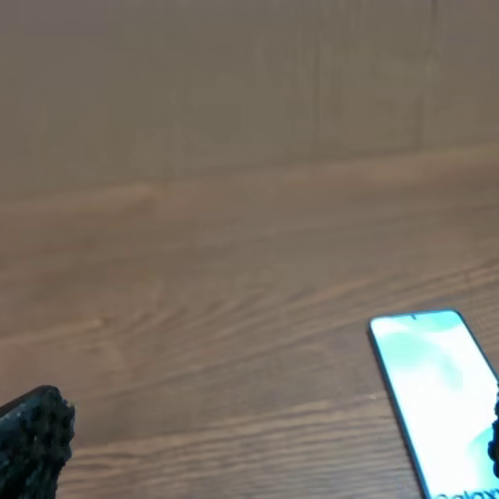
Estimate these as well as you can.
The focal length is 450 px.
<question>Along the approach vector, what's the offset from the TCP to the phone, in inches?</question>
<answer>Looks like 6.9 inches.</answer>
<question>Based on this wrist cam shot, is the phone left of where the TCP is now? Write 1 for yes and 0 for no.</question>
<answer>0</answer>
